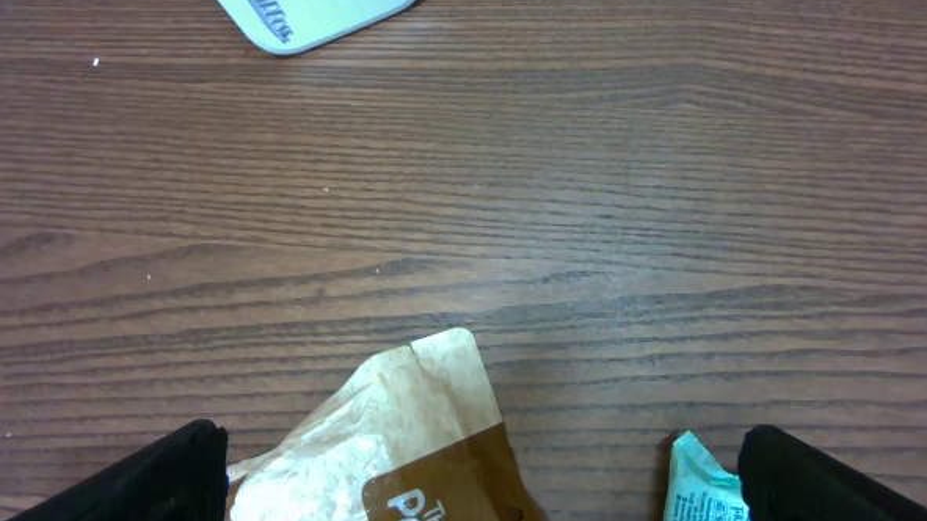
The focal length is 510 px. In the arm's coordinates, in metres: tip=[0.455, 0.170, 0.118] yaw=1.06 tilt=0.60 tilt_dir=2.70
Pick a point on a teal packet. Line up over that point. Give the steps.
Teal packet: at (706, 518)
Going straight down, the gripper lands at: (512, 395)
Gap right in the image ≈ 0.069 m
Gap up in the image ≈ -0.040 m
Image right, in the arm's axes = (cos(yaw), sin(yaw)) = (cos(1.06), sin(1.06)) = (0.489, 0.872)
Image up, in the arm's axes = (-sin(yaw), cos(yaw)) = (-0.872, 0.489)
Move = gap right × image right + gap up × image up = 0.069 × (0.489, 0.872) + (-0.040) × (-0.872, 0.489) = (0.069, 0.041) m
New position = tip + move = (0.455, 0.170) + (0.069, 0.041) = (0.524, 0.211) m
Distance to move = √(0.069² + 0.041²) = 0.080 m
Lined up before moving (within 0.02 m)? 0.080 ≥ 0.02, so no
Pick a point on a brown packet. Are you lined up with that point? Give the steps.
Brown packet: at (392, 474)
Going straight down, the gripper lands at: (512, 395)
Gap right in the image ≈ -0.045 m
Gap up in the image ≈ -0.029 m
Image right, in the arm's axes = (cos(yaw), sin(yaw)) = (cos(1.06), sin(1.06)) = (0.489, 0.872)
Image up, in the arm's axes = (-sin(yaw), cos(yaw)) = (-0.872, 0.489)
Move = gap right × image right + gap up × image up = -0.045 × (0.489, 0.872) + (-0.029) × (-0.872, 0.489) = (0.003, -0.053) m
New position = tip + move = (0.455, 0.170) + (0.003, -0.053) = (0.458, 0.117) m
Distance to move = √(0.003² + (-0.053)²) = 0.053 m
Lined up (within 0.02 m)? 0.053 ≥ 0.02, so no
